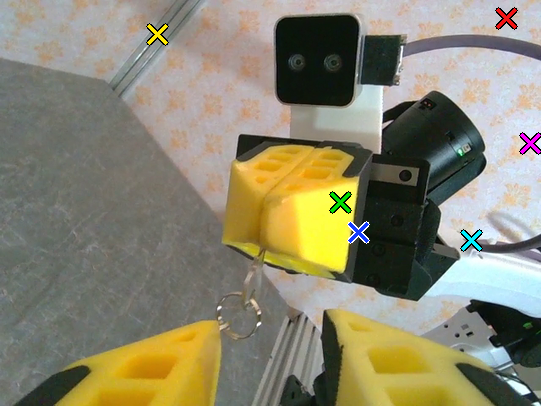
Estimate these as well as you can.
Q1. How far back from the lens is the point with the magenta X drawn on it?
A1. Approximately 639 millimeters.

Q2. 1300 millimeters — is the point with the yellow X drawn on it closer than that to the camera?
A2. Yes.

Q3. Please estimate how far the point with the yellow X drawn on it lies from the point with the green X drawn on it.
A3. Looks like 819 millimeters.

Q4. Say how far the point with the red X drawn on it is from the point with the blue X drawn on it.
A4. About 721 millimeters, straight-line.

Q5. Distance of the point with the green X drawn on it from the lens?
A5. Estimated at 107 millimeters.

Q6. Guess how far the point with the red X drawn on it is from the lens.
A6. 613 millimeters.

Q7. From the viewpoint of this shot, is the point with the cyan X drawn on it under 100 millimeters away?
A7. No.

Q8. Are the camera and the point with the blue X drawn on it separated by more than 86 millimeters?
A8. Yes.

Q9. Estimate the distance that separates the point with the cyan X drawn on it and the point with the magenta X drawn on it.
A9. That's roughly 466 millimeters.

